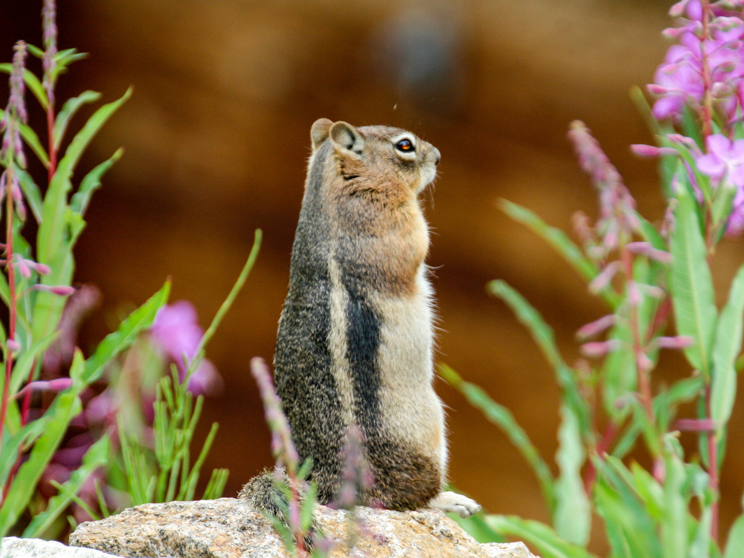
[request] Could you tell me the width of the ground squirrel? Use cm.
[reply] 7.4
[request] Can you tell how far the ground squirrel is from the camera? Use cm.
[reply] 58.9
